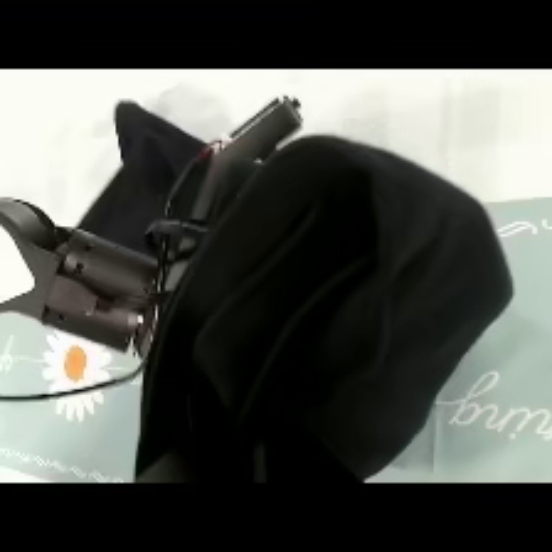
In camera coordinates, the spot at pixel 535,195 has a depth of 35.7 centimeters.
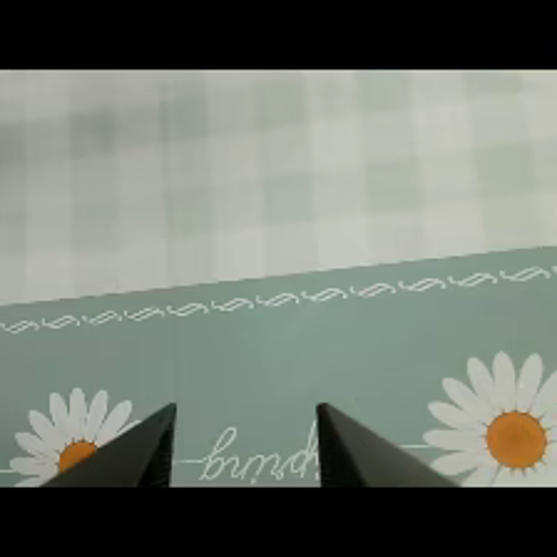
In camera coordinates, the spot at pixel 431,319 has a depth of 41.0 centimeters.
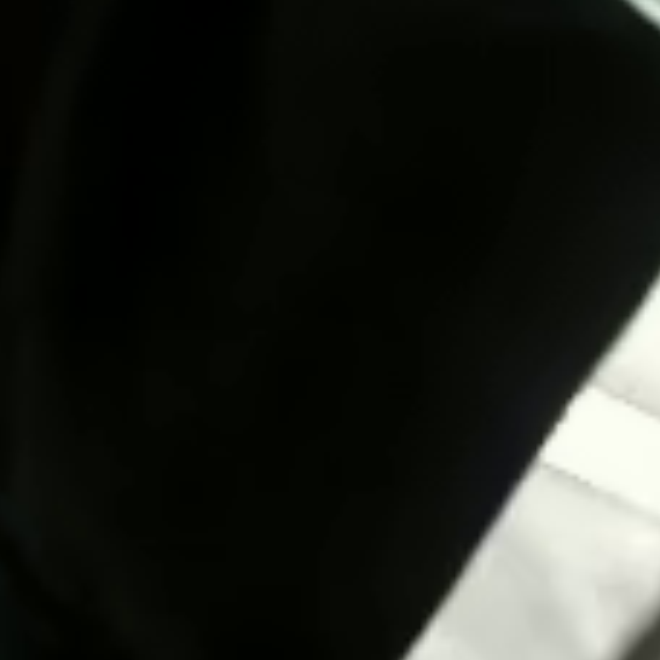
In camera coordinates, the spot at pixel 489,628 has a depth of 43.9 centimeters.
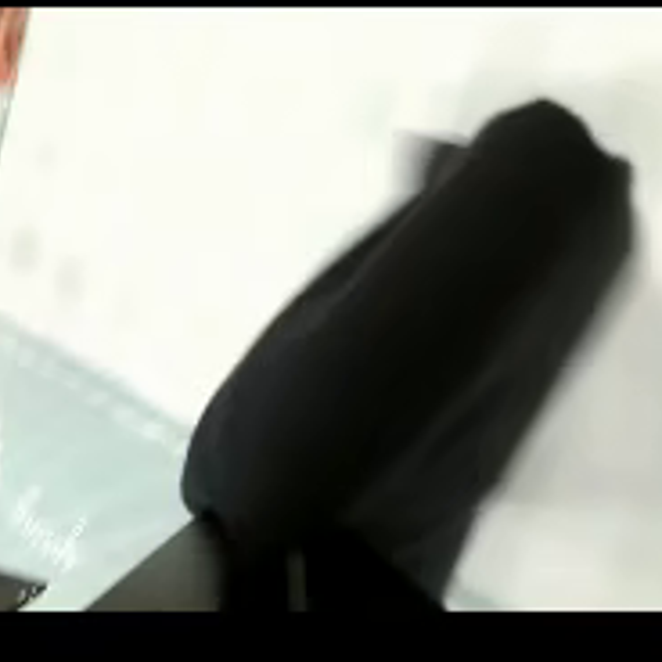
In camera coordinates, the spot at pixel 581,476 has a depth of 38.4 centimeters.
